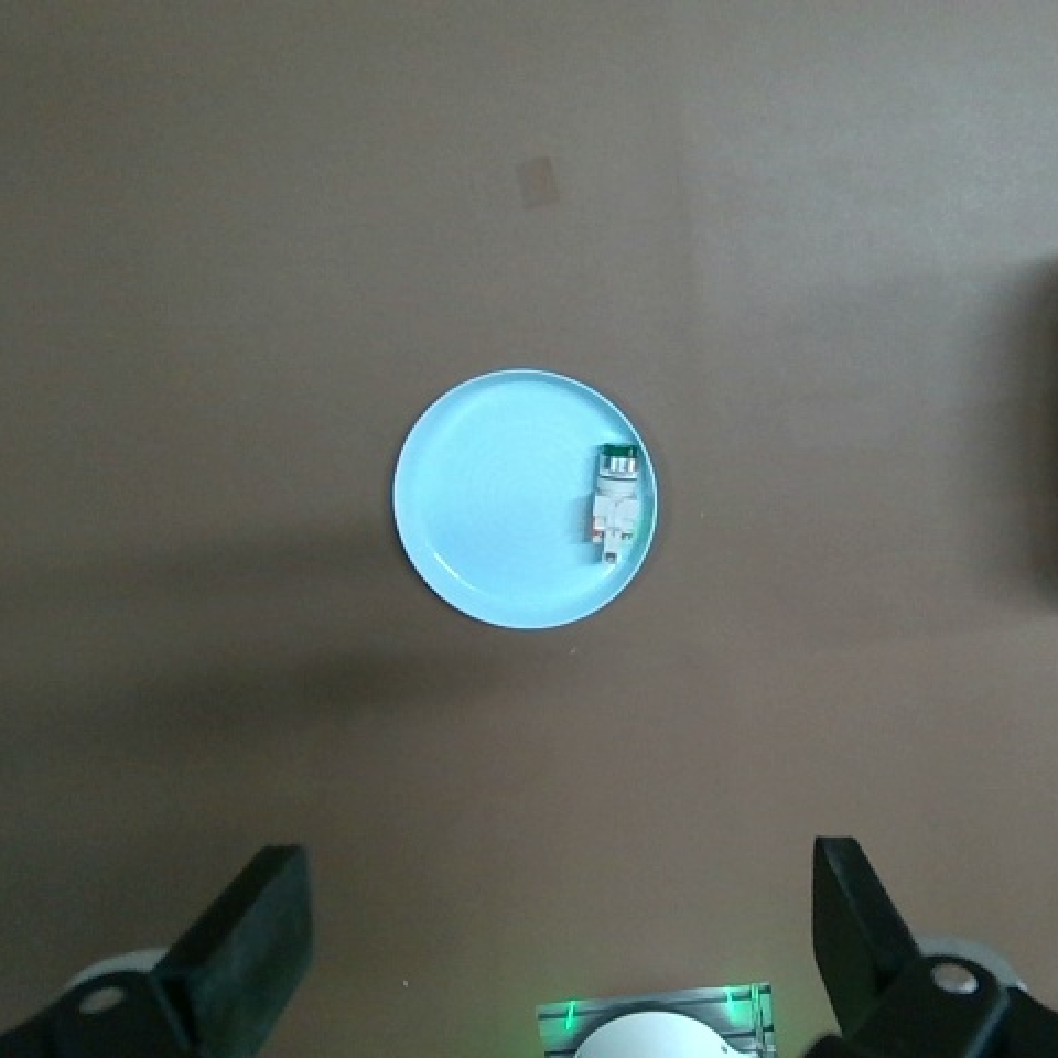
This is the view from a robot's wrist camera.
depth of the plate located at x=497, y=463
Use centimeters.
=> 60.8
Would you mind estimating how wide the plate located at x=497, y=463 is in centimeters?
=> 18.5
